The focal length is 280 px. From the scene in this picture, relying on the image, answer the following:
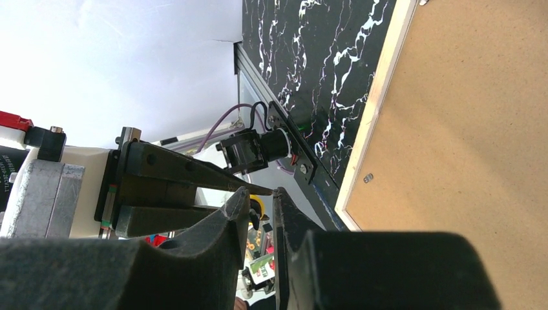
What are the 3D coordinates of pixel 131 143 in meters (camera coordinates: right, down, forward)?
(-0.099, -0.010, 0.192)

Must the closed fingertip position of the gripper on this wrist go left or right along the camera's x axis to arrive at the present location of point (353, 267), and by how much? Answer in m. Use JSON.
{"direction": "right", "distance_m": 0.017}

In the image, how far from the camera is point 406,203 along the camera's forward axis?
12.67 inches

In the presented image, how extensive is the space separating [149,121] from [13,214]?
0.717 meters

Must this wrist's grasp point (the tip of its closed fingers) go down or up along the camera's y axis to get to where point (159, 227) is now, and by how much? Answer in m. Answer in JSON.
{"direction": "down", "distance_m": 0.032}

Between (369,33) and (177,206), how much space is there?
272 millimetres

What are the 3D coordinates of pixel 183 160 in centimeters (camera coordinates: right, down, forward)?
(-6.9, 0.2, 21.3)

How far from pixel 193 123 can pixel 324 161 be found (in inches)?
20.52

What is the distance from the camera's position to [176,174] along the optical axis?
0.683 feet

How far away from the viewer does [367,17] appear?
0.309 meters

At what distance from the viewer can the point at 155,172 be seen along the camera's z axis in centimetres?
19.5

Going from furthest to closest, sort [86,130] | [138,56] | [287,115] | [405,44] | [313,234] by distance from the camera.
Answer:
[86,130], [138,56], [287,115], [405,44], [313,234]

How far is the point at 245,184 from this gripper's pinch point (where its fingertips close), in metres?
0.092

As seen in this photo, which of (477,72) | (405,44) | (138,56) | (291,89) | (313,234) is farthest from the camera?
(138,56)

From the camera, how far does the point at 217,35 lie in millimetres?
686

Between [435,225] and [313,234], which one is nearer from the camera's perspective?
[313,234]

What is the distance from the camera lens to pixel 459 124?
23.7 centimetres

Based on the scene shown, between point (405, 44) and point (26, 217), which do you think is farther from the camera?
point (405, 44)

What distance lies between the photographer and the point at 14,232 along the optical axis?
0.127 m

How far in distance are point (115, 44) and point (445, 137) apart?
0.651 m

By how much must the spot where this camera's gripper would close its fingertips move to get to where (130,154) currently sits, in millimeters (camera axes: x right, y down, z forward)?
(-91, -20, 41)

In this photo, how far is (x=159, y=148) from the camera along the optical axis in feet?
0.650

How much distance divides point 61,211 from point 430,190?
0.304 m

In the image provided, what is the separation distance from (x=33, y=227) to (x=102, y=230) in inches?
2.42

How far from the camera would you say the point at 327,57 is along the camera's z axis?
15.65 inches

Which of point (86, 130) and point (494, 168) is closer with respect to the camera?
point (494, 168)

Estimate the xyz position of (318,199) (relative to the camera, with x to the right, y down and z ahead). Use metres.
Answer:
(0.087, 0.083, 0.557)
